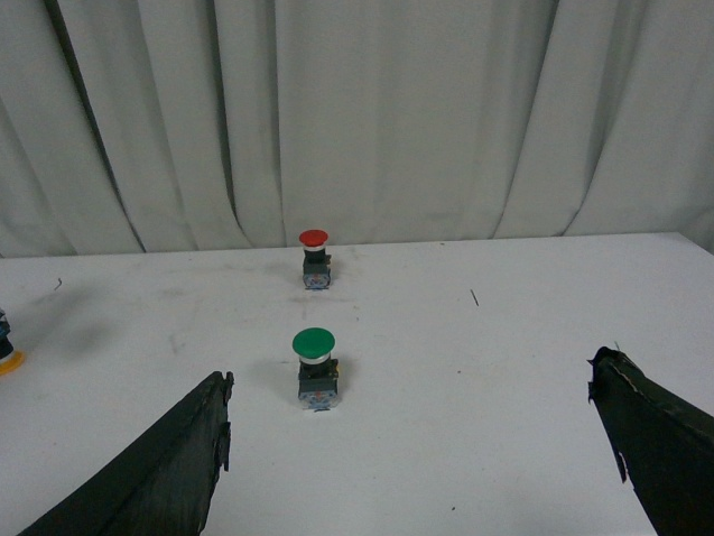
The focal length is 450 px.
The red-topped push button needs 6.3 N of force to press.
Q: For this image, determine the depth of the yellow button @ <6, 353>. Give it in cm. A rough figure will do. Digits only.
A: 49
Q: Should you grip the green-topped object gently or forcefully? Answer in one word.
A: Gently
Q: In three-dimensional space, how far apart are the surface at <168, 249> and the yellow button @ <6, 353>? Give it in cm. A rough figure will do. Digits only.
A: 27
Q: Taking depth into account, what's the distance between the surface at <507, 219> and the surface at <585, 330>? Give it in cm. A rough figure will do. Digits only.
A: 23
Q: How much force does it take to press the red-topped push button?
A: Pressing the red-topped push button takes 6.3 N of force.
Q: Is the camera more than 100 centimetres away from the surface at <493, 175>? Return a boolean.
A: false
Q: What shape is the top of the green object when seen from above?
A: Round, like a disc
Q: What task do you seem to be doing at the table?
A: Picking up or pressing push buttons
